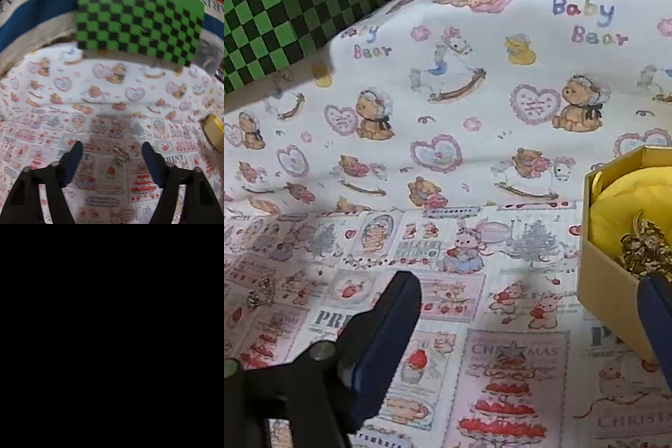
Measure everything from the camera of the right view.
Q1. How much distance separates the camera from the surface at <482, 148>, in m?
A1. 0.223 m.

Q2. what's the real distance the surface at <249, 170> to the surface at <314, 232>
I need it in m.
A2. 0.091 m.

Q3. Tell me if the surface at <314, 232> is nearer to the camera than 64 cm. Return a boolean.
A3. True

